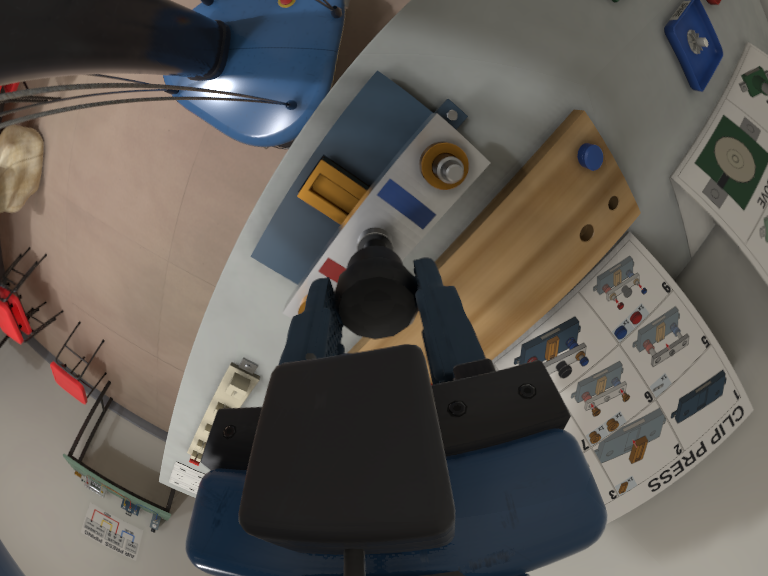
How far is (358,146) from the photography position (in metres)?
0.219

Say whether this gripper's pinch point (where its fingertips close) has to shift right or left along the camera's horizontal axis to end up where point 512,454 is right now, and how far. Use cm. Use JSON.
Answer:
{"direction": "right", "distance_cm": 3.1}

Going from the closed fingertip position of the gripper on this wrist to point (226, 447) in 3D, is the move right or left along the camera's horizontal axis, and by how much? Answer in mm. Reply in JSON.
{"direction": "left", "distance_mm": 38}

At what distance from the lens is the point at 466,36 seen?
0.610ft

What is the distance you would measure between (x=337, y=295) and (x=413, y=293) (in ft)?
0.118

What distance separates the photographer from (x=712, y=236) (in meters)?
0.292

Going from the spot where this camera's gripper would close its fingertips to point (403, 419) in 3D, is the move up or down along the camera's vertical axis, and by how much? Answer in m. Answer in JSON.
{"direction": "down", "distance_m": 0.019}

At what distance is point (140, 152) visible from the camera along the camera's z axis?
86.8 centimetres

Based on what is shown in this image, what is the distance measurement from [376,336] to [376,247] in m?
0.049

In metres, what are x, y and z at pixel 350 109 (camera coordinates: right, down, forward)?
(-0.026, -0.138, 0.202)

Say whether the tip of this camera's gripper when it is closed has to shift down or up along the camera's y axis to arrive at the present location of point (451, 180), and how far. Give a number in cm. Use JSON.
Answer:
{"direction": "up", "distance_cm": 6.0}

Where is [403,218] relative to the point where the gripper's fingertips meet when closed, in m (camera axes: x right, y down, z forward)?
(0.017, -0.047, 0.037)

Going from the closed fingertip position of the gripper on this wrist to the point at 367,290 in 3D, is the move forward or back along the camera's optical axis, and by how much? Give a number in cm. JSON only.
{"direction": "back", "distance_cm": 2.2}

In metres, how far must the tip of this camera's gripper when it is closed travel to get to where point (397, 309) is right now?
0.022

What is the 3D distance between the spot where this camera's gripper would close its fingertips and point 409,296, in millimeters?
25

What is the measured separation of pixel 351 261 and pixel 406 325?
0.153 ft

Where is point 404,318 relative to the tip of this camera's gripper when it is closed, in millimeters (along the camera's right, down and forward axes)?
(14, 14, -12)

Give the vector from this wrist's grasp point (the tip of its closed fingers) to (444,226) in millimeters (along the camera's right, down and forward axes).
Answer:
(64, -62, 128)

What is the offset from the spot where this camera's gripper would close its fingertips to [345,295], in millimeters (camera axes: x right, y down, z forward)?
(-14, 2, -21)

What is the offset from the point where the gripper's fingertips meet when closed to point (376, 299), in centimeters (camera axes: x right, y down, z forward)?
(0.1, 0.4, -2.0)
